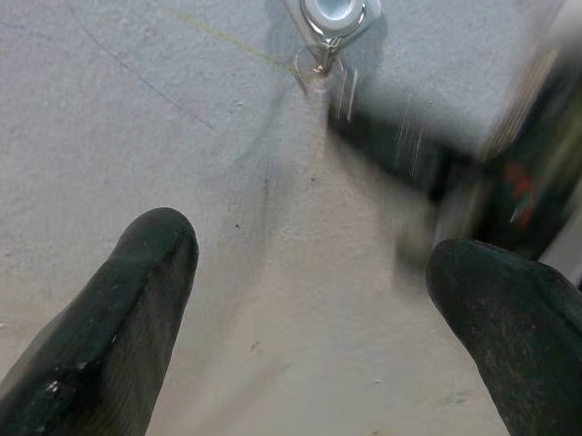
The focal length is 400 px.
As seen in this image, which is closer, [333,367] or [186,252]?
[186,252]

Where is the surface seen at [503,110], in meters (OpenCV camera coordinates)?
(0.121, -0.061, 0.227)

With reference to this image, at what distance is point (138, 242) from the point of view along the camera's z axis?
8.2 cm

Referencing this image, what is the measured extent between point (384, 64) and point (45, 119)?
0.548ft

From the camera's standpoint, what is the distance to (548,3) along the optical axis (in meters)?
0.210

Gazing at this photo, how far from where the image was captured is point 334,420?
1.002 ft

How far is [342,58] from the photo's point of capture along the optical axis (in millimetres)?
200

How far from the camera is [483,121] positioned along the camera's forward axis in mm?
227

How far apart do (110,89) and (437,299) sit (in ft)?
0.558

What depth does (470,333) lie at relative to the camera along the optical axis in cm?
8.8

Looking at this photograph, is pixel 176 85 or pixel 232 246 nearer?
pixel 176 85

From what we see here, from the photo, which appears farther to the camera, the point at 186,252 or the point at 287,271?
the point at 287,271

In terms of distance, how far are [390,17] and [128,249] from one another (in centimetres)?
18.0

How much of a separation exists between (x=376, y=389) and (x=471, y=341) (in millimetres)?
237

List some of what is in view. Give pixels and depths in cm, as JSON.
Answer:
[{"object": "white hook", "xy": [335, 4], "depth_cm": 19.0}]

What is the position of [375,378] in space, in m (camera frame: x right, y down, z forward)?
(0.062, 0.120, 0.296)

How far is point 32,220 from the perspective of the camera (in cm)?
20.3

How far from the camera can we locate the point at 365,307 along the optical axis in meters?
0.268
